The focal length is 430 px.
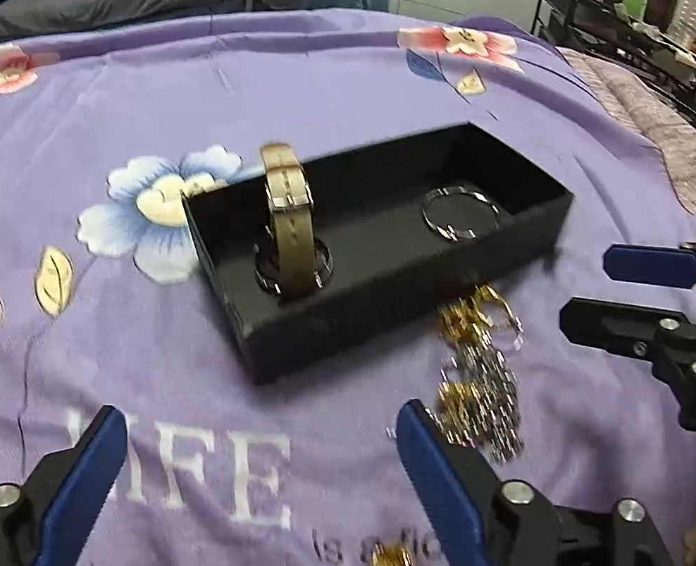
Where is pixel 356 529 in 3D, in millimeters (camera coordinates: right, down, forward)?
(7, 92, 144)

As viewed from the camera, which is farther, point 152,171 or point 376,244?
point 152,171

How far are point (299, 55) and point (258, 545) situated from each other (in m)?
0.47

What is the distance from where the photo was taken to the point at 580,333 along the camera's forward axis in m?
0.15

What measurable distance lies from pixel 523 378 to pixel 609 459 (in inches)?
2.33

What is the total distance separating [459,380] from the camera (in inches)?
7.37

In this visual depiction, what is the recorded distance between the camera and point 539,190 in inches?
9.48

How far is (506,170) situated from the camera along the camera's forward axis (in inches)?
10.20

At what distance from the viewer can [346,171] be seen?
0.24 m

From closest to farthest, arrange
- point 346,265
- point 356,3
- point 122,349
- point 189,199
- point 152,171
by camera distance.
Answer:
point 122,349, point 189,199, point 346,265, point 152,171, point 356,3

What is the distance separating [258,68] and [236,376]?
35.9 cm

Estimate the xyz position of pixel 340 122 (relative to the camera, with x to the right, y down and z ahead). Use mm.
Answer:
(-3, -132, 341)

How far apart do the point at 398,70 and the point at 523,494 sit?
1.431 feet

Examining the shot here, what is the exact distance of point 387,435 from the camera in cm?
17.0

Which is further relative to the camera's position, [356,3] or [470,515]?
[356,3]

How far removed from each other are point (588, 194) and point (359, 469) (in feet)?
0.84

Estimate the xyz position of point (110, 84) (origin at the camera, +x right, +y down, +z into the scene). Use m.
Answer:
(-0.249, -0.222, 0.384)

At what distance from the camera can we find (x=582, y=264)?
23.7cm

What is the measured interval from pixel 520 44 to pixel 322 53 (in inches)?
10.68

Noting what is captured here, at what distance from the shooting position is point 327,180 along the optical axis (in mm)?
240

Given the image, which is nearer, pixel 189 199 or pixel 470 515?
pixel 470 515

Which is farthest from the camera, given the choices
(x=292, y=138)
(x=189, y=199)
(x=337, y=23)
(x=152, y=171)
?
(x=337, y=23)

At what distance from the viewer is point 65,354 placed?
166 mm
